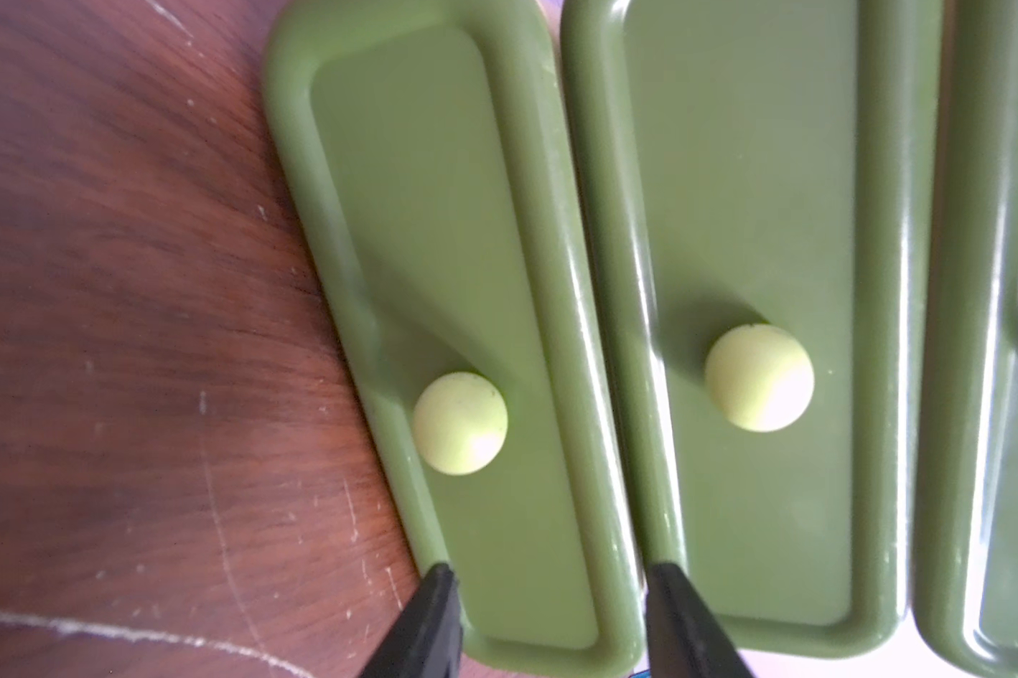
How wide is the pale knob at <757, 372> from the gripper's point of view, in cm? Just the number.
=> 2.3
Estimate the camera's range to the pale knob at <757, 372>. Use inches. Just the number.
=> 4.3
